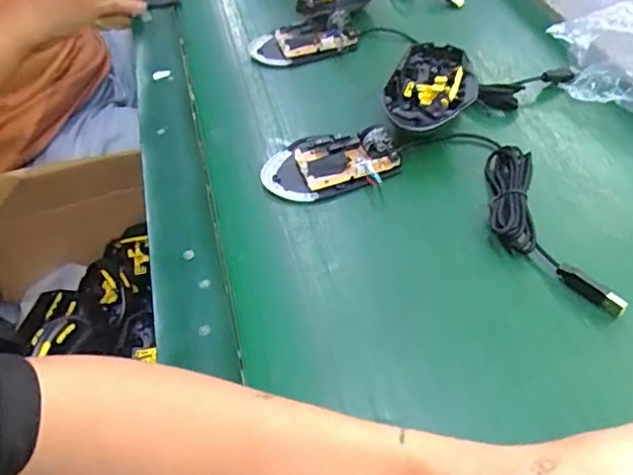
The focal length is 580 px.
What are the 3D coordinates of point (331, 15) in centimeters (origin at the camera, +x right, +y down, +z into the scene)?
(1.6, -22.3, 57.9)

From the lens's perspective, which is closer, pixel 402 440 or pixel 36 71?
pixel 402 440

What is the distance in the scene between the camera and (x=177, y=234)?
0.431m

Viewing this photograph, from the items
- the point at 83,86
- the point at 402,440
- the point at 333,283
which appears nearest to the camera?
the point at 402,440

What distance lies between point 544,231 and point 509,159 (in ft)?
0.251

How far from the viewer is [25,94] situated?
724mm

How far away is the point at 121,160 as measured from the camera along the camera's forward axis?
733mm

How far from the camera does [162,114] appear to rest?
54.8cm

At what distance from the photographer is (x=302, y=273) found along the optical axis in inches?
15.79

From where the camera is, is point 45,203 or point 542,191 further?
point 45,203

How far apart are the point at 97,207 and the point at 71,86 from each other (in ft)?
0.582

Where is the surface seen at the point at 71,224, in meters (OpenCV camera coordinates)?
(-0.324, -0.018, 0.778)

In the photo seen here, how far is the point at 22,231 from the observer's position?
759 mm

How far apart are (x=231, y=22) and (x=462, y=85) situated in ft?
1.000

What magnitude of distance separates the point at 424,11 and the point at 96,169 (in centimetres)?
44.0

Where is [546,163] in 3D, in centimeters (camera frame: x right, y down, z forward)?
(18.3, -5.9, 45.3)

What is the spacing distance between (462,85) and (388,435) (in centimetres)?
32.0

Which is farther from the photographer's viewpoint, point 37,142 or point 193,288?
point 37,142

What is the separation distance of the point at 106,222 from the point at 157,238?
0.409 metres

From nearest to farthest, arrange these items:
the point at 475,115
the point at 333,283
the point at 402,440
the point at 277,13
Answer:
the point at 402,440 → the point at 333,283 → the point at 475,115 → the point at 277,13

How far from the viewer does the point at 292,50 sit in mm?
585

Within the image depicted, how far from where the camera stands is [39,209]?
0.741 metres

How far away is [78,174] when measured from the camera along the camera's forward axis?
723 millimetres
